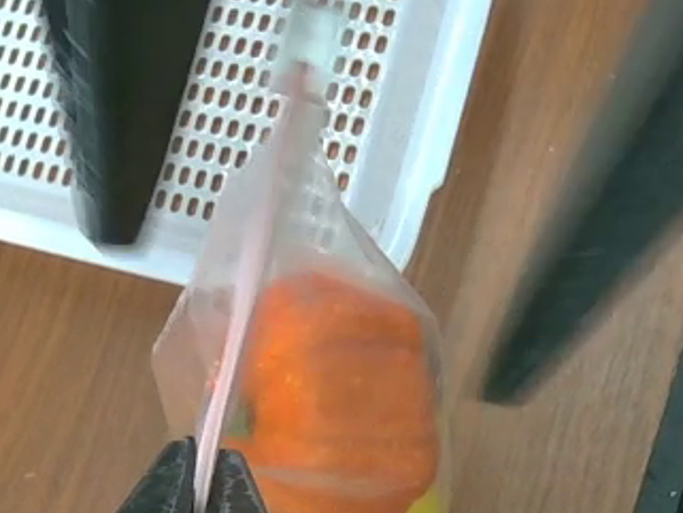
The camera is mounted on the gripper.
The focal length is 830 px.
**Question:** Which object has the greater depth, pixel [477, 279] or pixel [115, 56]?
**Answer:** pixel [477, 279]

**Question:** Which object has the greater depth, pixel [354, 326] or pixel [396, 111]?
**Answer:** pixel [396, 111]

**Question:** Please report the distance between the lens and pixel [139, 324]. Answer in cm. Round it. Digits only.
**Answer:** 44

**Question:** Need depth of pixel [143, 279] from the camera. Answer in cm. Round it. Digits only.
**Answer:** 45

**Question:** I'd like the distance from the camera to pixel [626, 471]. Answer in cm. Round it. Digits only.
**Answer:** 41

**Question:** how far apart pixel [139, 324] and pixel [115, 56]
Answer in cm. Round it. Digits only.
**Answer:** 37

